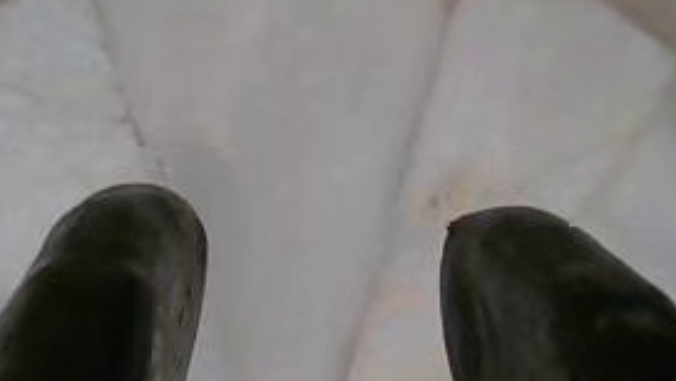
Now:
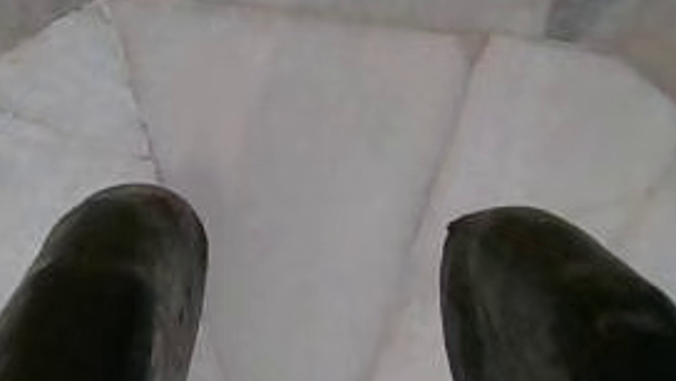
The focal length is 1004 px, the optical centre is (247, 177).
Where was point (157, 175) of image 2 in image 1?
[137, 137]
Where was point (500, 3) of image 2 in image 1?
out of view
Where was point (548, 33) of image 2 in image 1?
out of view
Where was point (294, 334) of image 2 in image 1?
[282, 291]
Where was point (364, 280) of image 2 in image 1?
[350, 233]
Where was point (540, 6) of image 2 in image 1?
out of view
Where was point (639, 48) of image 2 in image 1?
out of view
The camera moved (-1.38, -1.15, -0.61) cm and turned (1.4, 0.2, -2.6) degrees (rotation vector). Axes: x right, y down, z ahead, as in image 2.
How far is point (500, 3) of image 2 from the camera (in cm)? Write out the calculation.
In image 1: out of view, so can't triangulate
Estimated depth ≈ 65.6 cm
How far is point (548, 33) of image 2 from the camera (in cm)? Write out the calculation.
In image 1: out of view, so can't triangulate
Estimated depth ≈ 65.8 cm
